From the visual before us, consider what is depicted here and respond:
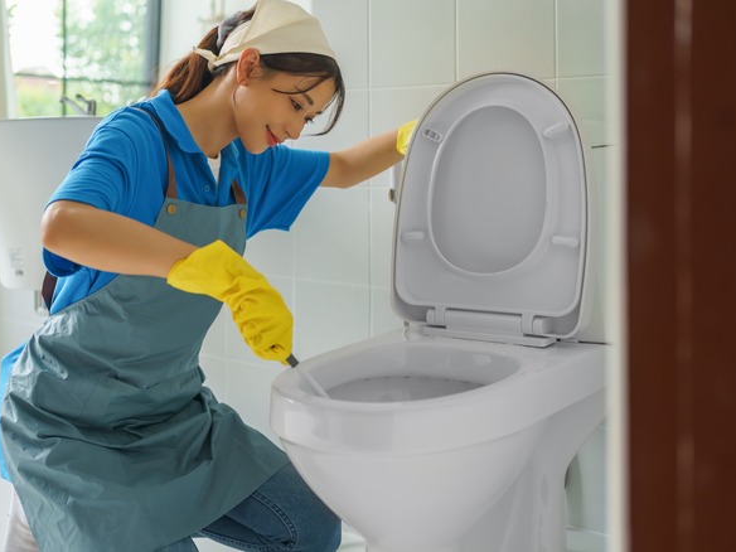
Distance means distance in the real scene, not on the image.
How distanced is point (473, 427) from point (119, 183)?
548 millimetres

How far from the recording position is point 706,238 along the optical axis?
233 mm

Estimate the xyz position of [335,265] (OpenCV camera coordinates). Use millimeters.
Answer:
(-63, -21, 1773)

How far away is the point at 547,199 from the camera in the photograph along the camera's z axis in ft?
4.51

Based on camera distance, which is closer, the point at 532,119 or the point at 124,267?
the point at 124,267

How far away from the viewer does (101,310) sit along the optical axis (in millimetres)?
1292

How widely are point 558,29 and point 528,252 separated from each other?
0.37 meters

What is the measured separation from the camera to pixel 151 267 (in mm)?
1103

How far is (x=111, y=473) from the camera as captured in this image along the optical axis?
126 centimetres

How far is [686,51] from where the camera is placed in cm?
23

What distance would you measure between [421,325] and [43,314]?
3.92ft

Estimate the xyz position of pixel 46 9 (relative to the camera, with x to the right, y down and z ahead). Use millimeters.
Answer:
(-918, -760, 2578)

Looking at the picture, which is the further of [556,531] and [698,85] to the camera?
[556,531]

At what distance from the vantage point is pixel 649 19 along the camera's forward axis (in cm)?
24

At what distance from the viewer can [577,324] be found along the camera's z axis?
53.0 inches

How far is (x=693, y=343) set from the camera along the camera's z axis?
236mm

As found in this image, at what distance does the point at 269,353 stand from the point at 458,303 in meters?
0.41

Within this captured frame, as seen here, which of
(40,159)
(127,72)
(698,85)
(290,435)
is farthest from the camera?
(127,72)

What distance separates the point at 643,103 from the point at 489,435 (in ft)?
2.89

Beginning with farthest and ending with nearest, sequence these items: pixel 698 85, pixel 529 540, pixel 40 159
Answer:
1. pixel 40 159
2. pixel 529 540
3. pixel 698 85

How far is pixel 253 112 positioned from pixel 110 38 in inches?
52.3

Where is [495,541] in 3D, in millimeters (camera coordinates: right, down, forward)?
(194, 403, 1396)

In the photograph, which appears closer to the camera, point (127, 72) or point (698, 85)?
point (698, 85)
